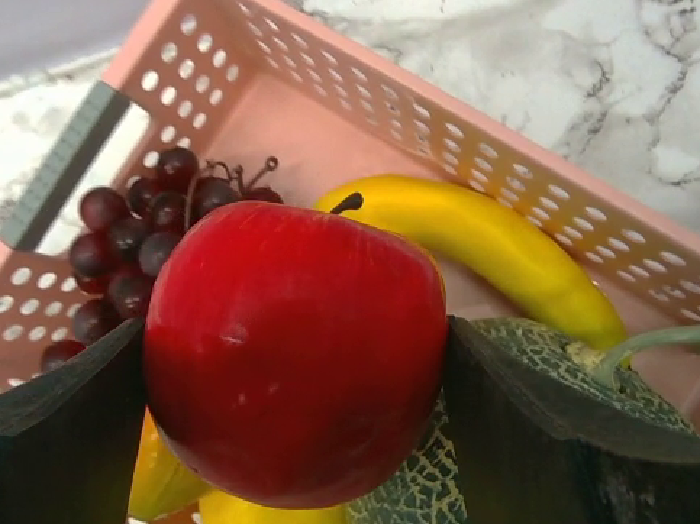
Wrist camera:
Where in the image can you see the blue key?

I can't spot any blue key.

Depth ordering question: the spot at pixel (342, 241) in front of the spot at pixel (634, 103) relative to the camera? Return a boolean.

true

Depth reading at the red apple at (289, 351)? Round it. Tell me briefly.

11 cm, roughly.

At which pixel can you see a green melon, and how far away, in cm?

(436, 516), 16 cm

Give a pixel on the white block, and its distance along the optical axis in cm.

This image doesn't seem to have a white block in it.

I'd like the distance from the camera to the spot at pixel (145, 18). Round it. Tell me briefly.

Maybe 23 cm.

